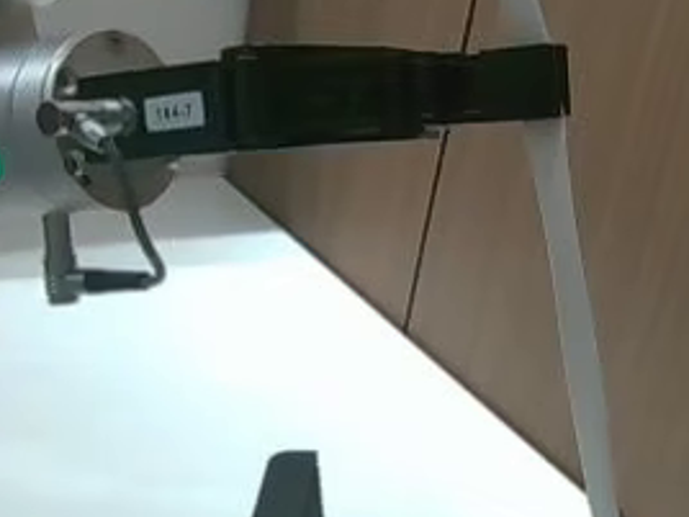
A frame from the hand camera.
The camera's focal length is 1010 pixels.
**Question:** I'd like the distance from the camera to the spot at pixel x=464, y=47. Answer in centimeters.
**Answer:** 73.9 cm

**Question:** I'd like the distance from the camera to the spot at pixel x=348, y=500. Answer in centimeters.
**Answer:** 61.3 cm

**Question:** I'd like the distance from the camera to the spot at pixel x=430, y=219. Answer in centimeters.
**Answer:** 79.3 cm

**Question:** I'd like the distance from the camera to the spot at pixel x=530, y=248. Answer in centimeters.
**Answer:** 69.1 cm

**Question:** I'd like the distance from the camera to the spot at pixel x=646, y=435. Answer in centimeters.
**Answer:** 60.9 cm

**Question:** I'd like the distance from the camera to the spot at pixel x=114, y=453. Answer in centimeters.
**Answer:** 63.4 cm

